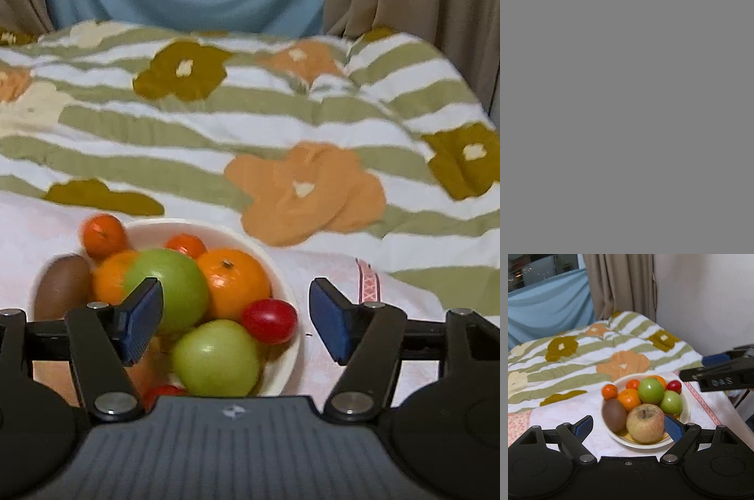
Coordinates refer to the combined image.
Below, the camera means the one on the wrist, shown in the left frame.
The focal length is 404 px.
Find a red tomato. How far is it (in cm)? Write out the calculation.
Position in the image: (270, 321)
Endpoints: (253, 337), (289, 304)
Size in pixels = sqrt((289 - 253)^2 + (337 - 304)^2) = 49 px
Physical size: about 3.1 cm
Depth = focal length * physical size / size in pixels = 404 * 3.1 / 49 = 25.6 cm
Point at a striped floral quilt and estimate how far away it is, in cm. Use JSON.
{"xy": [227, 118], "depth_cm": 81.8}
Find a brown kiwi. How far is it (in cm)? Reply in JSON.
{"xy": [62, 286], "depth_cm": 25.5}
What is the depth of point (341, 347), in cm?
9.6
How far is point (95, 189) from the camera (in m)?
0.708
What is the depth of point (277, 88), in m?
0.839
